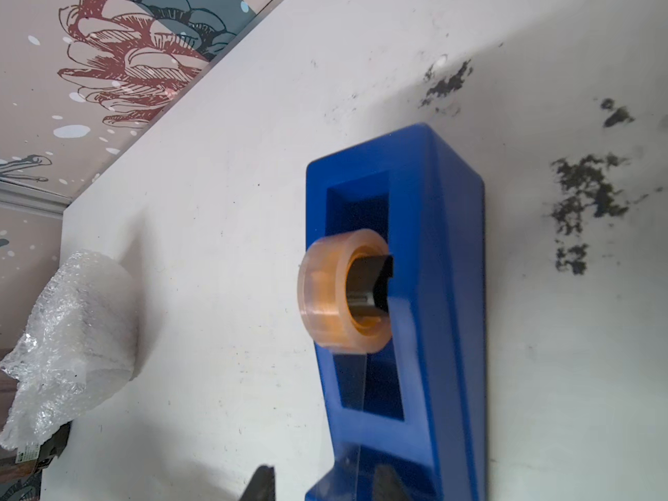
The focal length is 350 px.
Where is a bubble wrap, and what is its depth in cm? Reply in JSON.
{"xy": [69, 362], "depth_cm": 32.4}
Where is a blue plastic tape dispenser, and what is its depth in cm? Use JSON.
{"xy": [392, 266], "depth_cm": 12.9}
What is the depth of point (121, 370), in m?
0.376
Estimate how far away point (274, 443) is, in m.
0.248
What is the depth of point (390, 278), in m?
0.123
